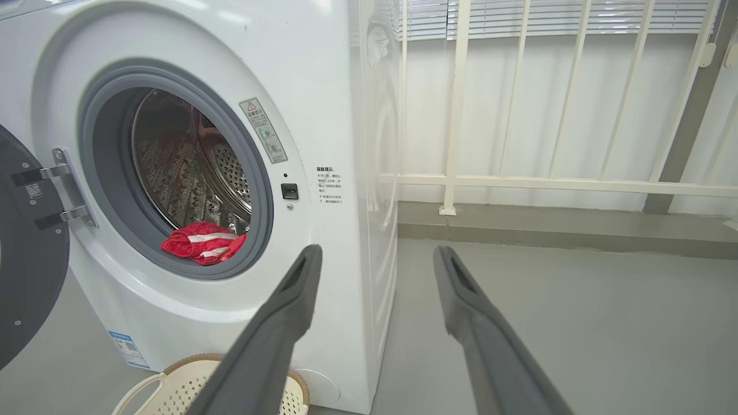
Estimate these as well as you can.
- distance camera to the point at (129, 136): 0.458 meters
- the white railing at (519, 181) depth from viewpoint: 1.027 meters
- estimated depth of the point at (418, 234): 1.063 meters
